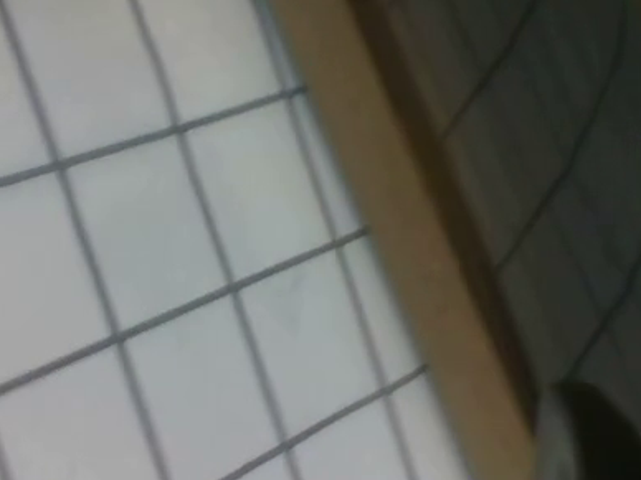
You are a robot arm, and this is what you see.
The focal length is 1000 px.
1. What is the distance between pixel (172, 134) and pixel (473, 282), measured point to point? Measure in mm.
102
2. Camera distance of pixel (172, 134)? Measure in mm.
302
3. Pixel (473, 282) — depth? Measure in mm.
305
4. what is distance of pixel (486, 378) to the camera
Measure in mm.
313
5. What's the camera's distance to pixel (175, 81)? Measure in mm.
306
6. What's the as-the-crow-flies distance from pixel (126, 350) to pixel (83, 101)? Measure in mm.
73
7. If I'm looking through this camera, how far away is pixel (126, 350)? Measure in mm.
278
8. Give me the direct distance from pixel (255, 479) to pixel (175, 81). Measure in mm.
123
